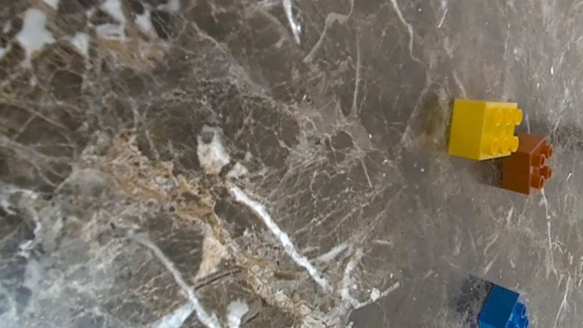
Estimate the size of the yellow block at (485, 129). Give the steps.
True span ≈ 3.2 cm
Opposite edges: (483, 160), (488, 102)
Span in pixels = √((488 − 483)² + (160 − 102)²) = 58 px
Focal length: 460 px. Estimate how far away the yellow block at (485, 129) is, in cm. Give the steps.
Distance = focal length × true span / span in pixels = 460 × 3.2 / 58 = 25.4 cm
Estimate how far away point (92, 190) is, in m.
0.133
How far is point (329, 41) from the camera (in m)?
0.194
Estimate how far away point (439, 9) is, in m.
0.251
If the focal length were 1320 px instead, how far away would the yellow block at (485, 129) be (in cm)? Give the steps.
Distance = focal length × true span / span in pixels = 1320 × 3.2 / 58 = 72.8 cm
